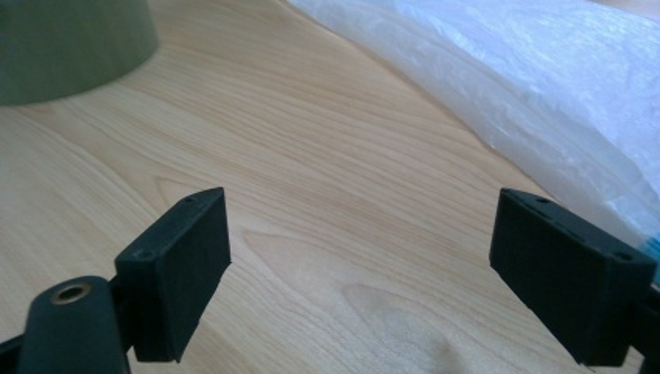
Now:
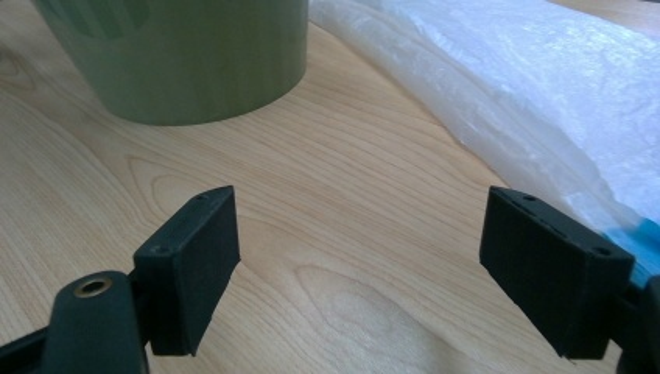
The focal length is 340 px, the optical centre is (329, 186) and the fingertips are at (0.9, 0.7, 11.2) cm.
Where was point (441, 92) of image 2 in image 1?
[466, 96]
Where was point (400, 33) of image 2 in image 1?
[417, 35]
